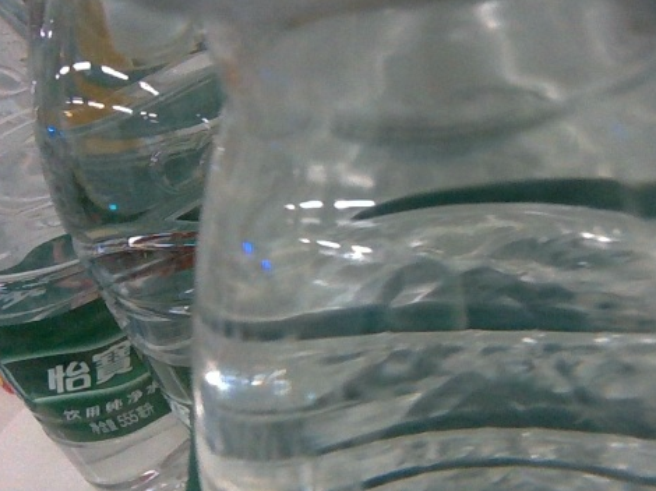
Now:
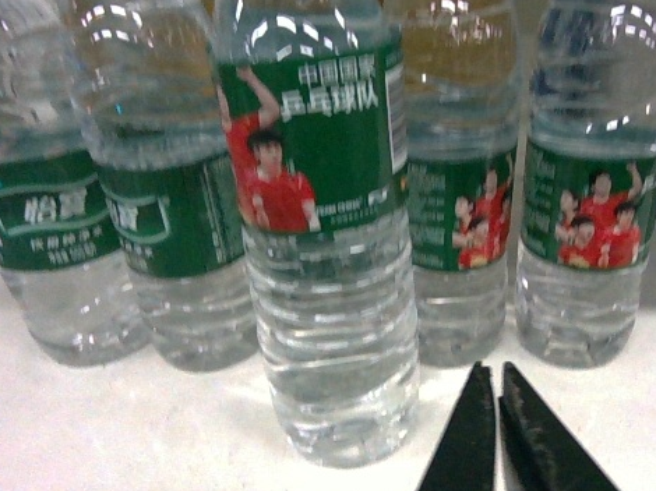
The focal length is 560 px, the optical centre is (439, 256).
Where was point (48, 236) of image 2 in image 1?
[85, 404]
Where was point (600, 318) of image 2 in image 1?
out of view
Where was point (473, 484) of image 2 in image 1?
on the gripper
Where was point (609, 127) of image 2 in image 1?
out of view
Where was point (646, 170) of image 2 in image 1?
out of view
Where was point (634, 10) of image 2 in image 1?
out of view
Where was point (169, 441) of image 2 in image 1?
out of view
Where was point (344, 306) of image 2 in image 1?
out of view
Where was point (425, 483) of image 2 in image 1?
on the gripper
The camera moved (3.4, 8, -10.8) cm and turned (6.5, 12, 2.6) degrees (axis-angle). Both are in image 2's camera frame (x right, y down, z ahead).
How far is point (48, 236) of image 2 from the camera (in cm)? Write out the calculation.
Same point in image 1: (85, 404)
Lens distortion: small
Without the rotation = (85, 404) rotated by (-6.5, -12, -2.6) degrees = (-119, 533)
Shift in y = 533 - 236 = 297 px
Pixels from centre = 533 - 256 = 277 px
Depth = (focal length · move down - pixels from centre · move ahead) / shift = (560 · 8 - 277 · (-10.8)) / 297 = (4480 - (-2991.6)) / 297 = 7471.6 / 297 = 25.2 cm
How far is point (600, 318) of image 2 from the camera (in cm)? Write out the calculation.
Same point in image 1: out of view, so can't triangulate
Depth by eye ≈ 27.5 cm
